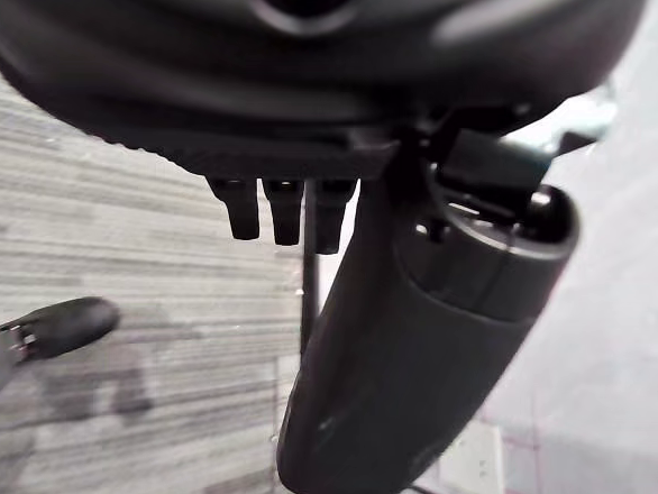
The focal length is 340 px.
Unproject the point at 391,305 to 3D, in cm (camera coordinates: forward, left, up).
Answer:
(6.1, -1.1, -1.1)

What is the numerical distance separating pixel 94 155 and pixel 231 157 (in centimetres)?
64.8

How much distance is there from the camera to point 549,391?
402 mm

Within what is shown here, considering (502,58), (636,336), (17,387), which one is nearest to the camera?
(502,58)

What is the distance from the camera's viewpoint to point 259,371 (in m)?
0.684

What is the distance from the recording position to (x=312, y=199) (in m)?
0.126

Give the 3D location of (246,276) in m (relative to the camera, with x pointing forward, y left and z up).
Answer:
(0.699, 0.171, -0.062)

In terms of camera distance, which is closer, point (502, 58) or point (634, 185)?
point (502, 58)

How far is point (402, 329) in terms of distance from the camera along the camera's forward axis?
0.062m

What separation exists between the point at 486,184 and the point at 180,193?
0.667m

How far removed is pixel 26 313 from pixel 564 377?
2.358 feet

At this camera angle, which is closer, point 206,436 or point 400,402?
point 400,402

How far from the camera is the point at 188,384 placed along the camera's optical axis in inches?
23.50

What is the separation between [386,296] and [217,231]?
2.158 ft

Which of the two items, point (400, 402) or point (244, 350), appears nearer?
point (400, 402)

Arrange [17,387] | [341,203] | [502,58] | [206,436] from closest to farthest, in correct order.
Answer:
[502,58]
[341,203]
[17,387]
[206,436]

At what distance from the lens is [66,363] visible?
50.0 cm

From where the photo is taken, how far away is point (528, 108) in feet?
0.179

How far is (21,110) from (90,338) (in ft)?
1.210

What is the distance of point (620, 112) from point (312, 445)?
48.6cm

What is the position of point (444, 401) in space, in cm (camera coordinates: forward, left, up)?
(6.7, -2.3, -3.1)

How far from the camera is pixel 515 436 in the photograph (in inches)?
16.67

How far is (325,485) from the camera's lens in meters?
0.086
